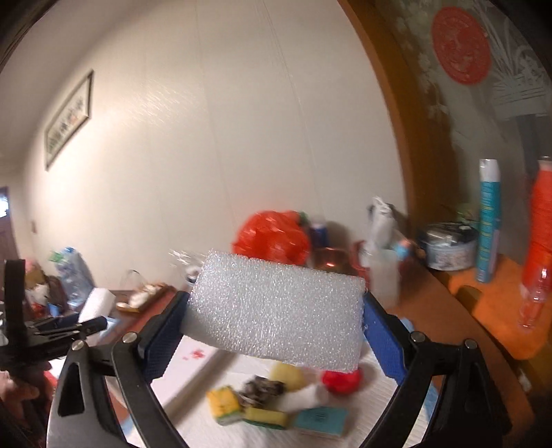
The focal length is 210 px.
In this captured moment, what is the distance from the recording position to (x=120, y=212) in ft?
3.48

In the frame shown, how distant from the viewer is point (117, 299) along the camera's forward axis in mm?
1030

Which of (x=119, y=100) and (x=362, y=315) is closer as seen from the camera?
(x=362, y=315)

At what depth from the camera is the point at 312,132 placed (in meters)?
0.80

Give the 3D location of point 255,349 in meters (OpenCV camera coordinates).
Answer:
(-0.009, 0.057, 0.093)

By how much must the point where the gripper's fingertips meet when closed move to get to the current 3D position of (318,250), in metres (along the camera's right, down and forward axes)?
(0.168, 0.031, 0.677)

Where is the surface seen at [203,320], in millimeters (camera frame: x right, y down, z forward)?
(-37, 45, 99)

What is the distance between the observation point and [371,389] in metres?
0.27

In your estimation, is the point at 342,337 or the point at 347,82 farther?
the point at 347,82

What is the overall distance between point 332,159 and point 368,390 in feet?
2.64

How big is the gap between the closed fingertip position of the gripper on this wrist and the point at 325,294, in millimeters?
33

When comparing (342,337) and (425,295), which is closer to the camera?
(342,337)

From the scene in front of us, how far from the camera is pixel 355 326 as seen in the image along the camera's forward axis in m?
0.10

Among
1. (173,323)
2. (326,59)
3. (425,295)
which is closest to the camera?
(173,323)

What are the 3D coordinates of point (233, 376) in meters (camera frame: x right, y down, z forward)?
(-0.087, 0.309, 0.376)

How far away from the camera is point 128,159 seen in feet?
3.15

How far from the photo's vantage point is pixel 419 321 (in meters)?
0.38

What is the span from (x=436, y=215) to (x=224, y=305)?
92.7 cm

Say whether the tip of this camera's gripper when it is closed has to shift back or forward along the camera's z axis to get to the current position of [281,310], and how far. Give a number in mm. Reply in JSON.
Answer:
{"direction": "back", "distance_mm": 25}

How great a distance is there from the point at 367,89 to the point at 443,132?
1.243ft

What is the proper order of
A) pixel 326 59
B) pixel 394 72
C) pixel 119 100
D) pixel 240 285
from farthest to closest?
pixel 119 100
pixel 326 59
pixel 394 72
pixel 240 285

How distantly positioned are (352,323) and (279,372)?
0.32 meters

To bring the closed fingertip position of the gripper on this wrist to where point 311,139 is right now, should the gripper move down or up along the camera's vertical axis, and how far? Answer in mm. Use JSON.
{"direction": "up", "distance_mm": 424}

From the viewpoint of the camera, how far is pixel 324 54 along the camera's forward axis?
686mm

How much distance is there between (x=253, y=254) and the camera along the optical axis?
720 millimetres

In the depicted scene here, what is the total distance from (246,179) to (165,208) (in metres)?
0.47

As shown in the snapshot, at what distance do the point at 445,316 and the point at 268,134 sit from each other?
89.1cm
